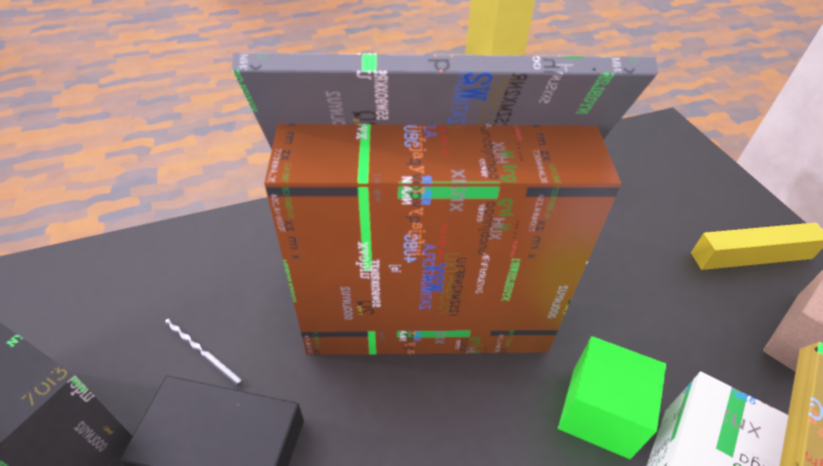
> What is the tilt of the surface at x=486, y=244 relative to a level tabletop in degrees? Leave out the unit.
90
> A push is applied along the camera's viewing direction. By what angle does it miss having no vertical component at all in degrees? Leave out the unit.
48
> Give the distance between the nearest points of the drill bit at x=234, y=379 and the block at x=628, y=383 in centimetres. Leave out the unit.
15.3
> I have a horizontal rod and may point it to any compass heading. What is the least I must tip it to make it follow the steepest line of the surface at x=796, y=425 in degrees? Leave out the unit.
71
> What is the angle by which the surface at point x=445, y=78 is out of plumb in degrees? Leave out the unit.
24
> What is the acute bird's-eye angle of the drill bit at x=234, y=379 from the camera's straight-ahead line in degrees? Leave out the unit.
55
